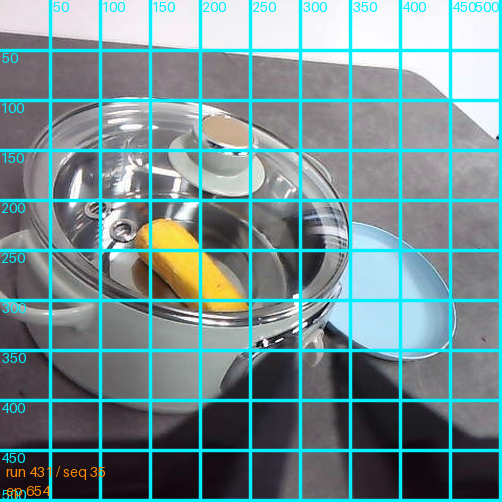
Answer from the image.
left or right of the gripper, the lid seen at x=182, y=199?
Left

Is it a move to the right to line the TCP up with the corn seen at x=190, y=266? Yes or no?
No

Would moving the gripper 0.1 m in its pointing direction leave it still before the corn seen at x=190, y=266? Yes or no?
Yes

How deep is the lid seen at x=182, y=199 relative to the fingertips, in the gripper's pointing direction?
0.295 m

